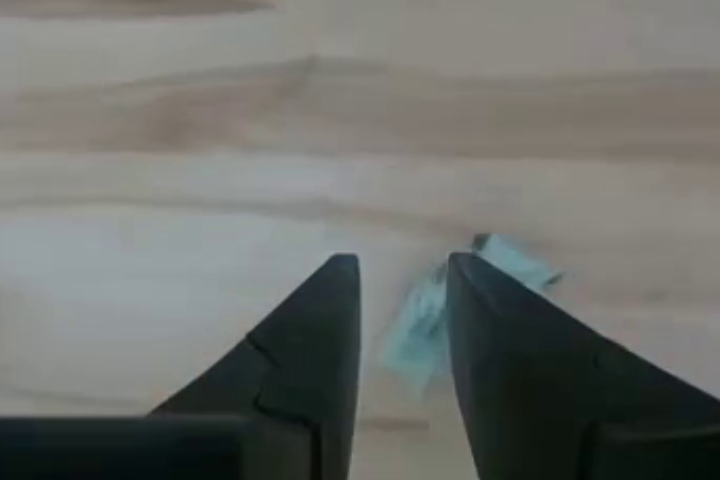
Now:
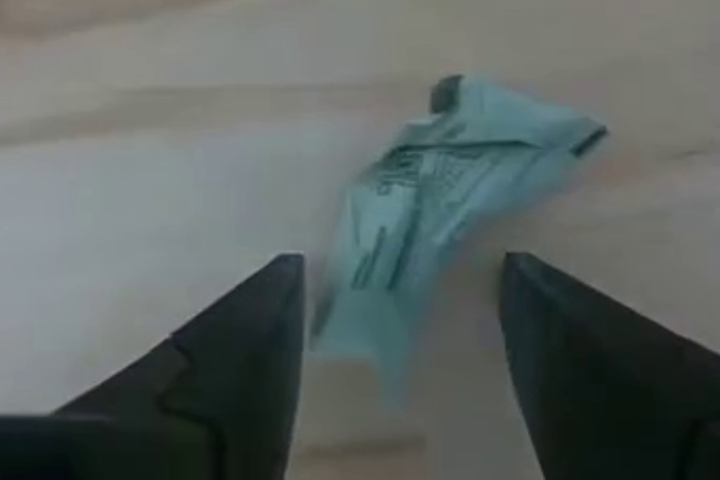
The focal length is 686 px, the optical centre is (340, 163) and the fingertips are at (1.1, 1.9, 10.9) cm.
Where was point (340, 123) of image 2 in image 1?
[417, 241]
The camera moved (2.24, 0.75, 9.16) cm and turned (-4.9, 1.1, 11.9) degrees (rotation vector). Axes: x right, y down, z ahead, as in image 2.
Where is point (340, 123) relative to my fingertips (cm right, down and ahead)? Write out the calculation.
In image 1: (417, 241)
Lens distortion: small
Corrected for the turn = (417, 241) rotated by (4.9, -1.1, -11.9) degrees = (412, 166)
Parallax in x = 412 - 340 = 72 px
Pixels from centre = 412 - 340 = 72 px
Depth = (focal length × move right - pixels from centre × move ahead) / parallax = (686 × 2.24 - 72 × 9.16) / 72 = (1536.64 - 659.52) / 72 = 877.12 / 72 = 12.2 cm
Right of the camera = (x - centre x) × depth / focal length = (340 - 340) × 12.2 / 686 = 0.0 cm
Down from the camera = (y - centre y) × depth / focal length = (123 - 163) × 12.2 / 686 = -0.7 cm
From the fingertips = (right, down, depth) - fingertips = (0.0, -0.7, 12.2) - (1.1, 1.9, 10.9) = (-1.1, -2.6, 1.3) cm
If I closed now, would that point be between the fingertips? no
